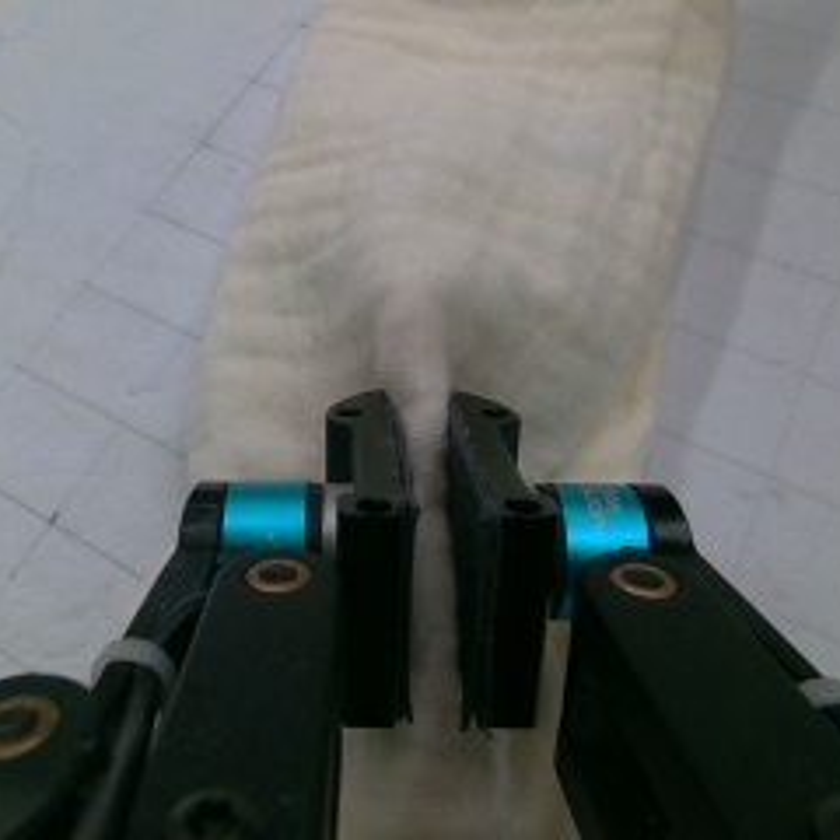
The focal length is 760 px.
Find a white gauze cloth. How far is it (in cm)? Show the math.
Location: (453, 250)
Edge pixels: (203, 352), (646, 439)
Apparent size = √((646 − 203)² + (439 − 352)²) = 451 px
Actual size ≈ 6.3 cm
Distance from the camera = focal length × actual size / apparent size = 760 × 6.3 / 451 = 10.6 cm
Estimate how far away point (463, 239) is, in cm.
10.3
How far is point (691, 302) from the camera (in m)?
0.130
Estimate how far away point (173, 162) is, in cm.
15.4
